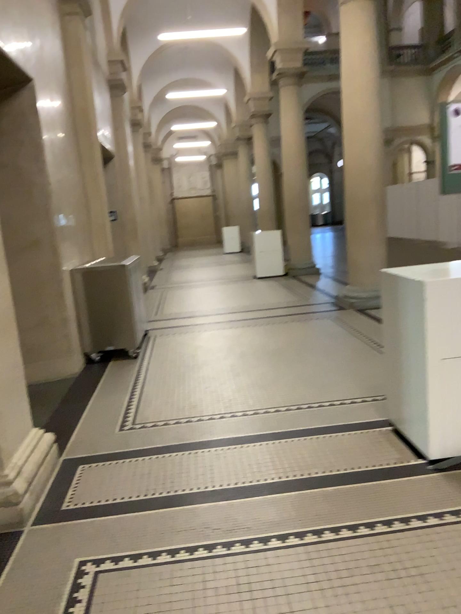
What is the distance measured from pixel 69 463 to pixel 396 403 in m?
2.04

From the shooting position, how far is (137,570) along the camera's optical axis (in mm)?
2107

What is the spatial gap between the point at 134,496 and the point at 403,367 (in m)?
1.65

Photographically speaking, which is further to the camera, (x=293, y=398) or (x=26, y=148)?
(x=26, y=148)

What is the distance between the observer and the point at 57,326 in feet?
16.3

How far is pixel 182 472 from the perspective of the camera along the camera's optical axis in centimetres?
287

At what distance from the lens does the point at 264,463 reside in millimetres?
2906

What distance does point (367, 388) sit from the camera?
391 centimetres

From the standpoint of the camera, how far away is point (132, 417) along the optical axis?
3736 mm

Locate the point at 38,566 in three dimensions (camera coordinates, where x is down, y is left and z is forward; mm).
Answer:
(1113, 823, 2189)

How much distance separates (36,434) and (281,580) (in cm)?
168

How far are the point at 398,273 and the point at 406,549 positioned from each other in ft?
4.74

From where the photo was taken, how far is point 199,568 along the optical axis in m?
2.06

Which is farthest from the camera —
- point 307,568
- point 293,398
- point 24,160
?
point 24,160

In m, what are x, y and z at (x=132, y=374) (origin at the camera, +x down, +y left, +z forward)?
(0.64, 0.92, 4.75)

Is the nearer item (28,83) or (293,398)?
(293,398)

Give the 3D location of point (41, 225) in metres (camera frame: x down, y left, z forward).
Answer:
(-0.74, 1.76, 4.74)

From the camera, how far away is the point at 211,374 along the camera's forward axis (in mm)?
4555

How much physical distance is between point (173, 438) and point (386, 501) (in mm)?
1446

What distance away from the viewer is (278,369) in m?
4.53

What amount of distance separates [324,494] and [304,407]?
1199 mm

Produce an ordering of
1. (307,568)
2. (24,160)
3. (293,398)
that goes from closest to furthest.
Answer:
1. (307,568)
2. (293,398)
3. (24,160)
